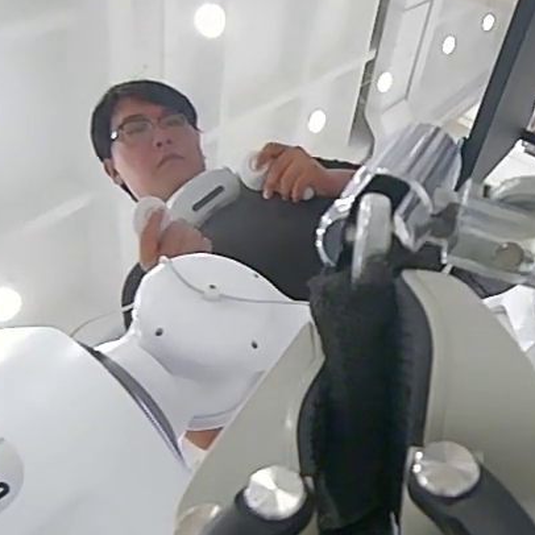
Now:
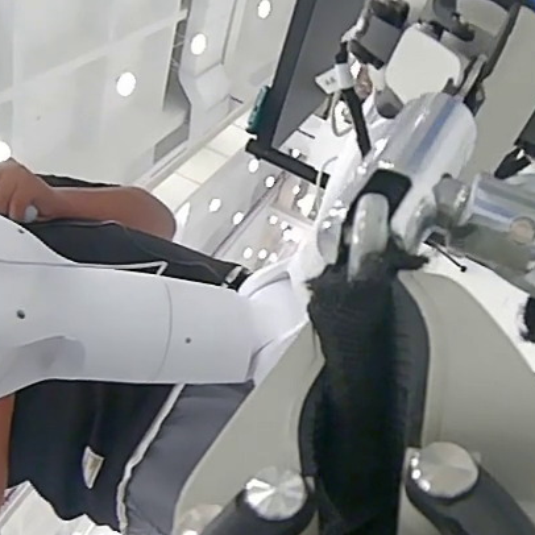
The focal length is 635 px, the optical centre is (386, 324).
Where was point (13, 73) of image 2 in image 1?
[222, 112]
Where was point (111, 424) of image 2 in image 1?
hidden
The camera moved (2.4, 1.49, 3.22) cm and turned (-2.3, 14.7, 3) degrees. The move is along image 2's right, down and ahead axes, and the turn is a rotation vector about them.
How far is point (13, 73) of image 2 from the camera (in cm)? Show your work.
Match in image 1: (222, 112)
Lens distortion: too large to triangulate
Estimated depth ≈ 426.2 cm
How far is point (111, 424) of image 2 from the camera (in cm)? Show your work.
Match in image 1: hidden, so can't triangulate
Estimated depth ≈ 74.5 cm
